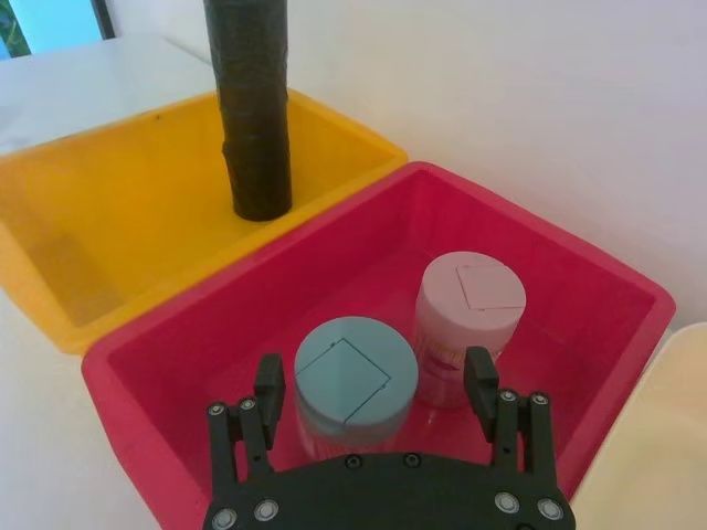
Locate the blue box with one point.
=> I'd need a view that shows the blue box, and this one doesn't.
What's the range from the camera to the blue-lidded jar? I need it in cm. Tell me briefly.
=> Its depth is about 17.1 cm.
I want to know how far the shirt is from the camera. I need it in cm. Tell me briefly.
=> This photo doesn't show any shirt.
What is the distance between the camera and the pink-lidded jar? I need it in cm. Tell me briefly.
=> Close to 20.4 cm.
